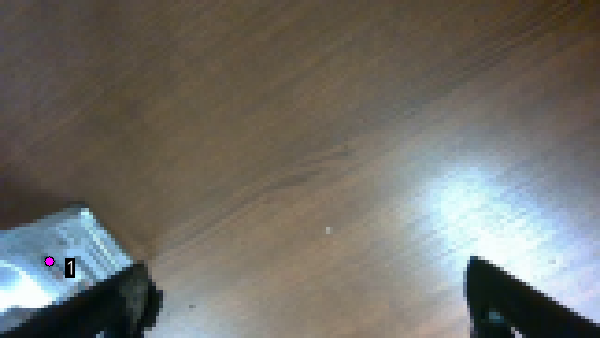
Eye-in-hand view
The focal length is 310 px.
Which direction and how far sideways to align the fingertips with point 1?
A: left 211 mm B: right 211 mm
A
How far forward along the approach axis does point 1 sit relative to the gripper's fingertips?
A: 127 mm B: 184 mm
A
